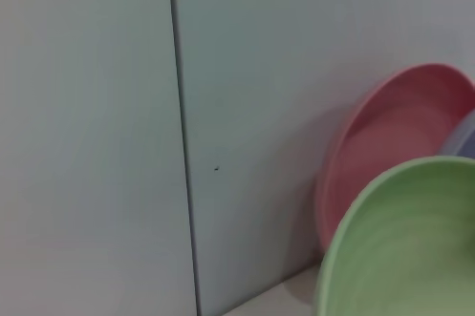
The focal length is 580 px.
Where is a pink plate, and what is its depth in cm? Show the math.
Pixel: (394, 139)
Edges: (315, 200), (461, 74)
Apparent span = √((461 − 315)² + (200 − 74)²) = 193 px
Real span ≈ 15.4 cm
Distance from the camera = focal length × real span / apparent span = 580 × 15.4 / 193 = 46.3 cm
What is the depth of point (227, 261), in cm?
47.9
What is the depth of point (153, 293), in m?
0.45
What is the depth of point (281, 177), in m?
0.48
